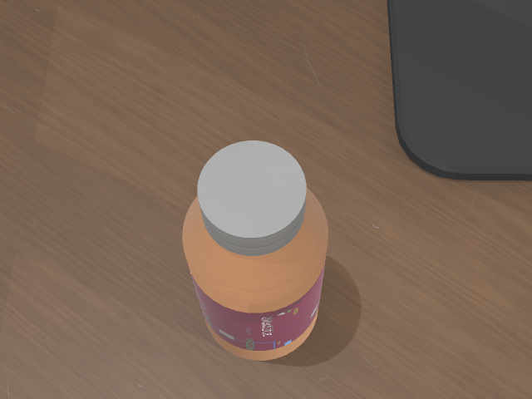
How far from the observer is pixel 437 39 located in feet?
1.118

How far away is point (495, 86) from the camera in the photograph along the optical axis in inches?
12.95

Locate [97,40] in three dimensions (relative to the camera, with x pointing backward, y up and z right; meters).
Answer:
(-0.356, 0.075, -0.080)

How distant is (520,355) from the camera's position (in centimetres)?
28.7

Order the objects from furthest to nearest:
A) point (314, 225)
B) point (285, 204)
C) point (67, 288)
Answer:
point (67, 288) > point (314, 225) > point (285, 204)

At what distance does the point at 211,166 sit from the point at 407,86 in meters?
0.149

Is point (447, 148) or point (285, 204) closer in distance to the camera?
point (285, 204)

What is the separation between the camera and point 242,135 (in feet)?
1.089

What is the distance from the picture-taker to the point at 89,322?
296mm

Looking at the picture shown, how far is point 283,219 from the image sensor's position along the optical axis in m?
0.202

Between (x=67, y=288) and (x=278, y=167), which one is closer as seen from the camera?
(x=278, y=167)

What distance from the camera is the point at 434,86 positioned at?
1.081 feet

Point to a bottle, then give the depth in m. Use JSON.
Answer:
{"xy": [256, 250], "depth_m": 0.208}

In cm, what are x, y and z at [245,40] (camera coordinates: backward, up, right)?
(-35.5, 7.5, -1.0)

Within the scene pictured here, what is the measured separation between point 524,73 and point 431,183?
0.218ft

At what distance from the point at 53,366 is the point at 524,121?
21.7 cm

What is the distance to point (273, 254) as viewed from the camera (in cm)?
21.4

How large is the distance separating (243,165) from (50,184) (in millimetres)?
143
